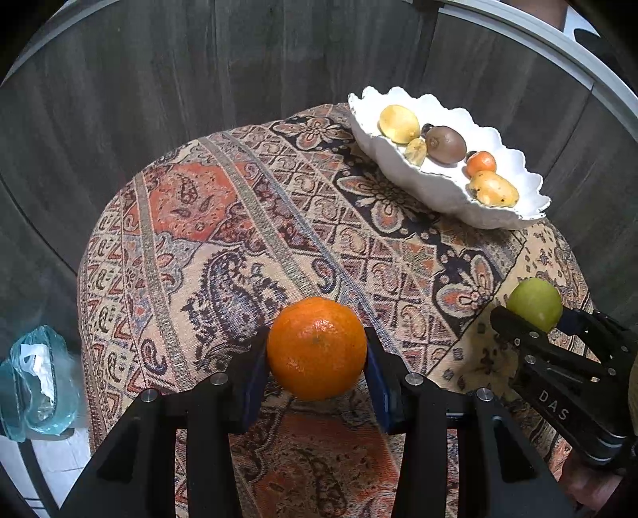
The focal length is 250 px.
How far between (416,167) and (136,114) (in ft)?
1.22

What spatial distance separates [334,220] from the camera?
0.711ft

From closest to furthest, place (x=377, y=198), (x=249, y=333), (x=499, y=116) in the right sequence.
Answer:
(x=249, y=333), (x=377, y=198), (x=499, y=116)

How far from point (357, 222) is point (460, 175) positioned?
0.20 metres

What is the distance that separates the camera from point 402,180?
8.12 inches

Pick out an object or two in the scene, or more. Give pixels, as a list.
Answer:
- crumpled blue plastic bag (36,382)

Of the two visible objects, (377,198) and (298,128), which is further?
(298,128)

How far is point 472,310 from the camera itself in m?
0.18

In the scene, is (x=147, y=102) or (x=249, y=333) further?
(x=147, y=102)

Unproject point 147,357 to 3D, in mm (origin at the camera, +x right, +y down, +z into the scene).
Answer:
(-116, 60, 132)

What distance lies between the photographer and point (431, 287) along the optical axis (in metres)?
0.19

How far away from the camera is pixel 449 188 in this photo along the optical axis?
16.7 cm

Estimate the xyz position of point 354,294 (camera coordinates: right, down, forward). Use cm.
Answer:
(2.8, 1.7, 17.8)

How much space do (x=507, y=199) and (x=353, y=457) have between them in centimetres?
30.8

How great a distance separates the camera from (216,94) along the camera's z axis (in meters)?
0.28

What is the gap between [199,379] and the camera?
5.16 inches

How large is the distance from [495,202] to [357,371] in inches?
10.68

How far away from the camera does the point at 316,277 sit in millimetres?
183
